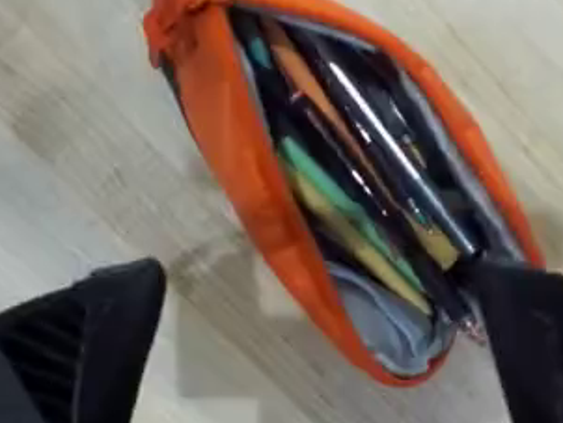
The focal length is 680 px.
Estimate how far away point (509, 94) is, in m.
0.366
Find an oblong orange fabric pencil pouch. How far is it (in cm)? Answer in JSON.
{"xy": [338, 135], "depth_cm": 32.0}
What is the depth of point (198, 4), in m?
0.264
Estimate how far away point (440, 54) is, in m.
0.364
